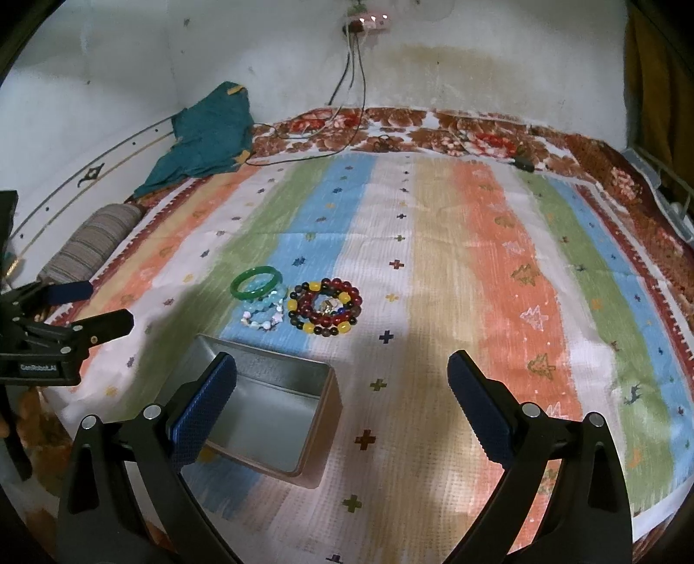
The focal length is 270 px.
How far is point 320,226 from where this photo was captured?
452 millimetres

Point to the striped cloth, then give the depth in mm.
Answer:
[434, 243], 379 mm

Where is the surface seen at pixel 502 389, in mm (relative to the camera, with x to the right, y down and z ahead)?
(55, 37, 77)

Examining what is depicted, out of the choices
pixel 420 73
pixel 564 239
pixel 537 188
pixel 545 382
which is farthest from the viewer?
pixel 420 73

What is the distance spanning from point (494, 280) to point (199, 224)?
570 millimetres

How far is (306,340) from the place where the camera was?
0.29 meters

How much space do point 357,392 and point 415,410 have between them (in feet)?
0.19

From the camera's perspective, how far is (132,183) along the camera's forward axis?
0.79m

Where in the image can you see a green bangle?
(256, 282)

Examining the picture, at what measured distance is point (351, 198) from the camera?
512mm

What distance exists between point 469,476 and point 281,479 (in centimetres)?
15.5

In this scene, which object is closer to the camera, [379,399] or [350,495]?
[350,495]

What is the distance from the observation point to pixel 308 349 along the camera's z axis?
0.939 feet

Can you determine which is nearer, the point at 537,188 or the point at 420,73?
the point at 537,188

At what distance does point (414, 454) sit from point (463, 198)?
1.501 feet

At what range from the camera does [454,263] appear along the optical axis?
1.136ft

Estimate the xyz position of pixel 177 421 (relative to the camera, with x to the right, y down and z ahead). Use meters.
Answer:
(-0.051, 0.042, 0.061)

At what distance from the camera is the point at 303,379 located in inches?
8.56

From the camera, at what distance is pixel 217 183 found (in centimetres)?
68.6
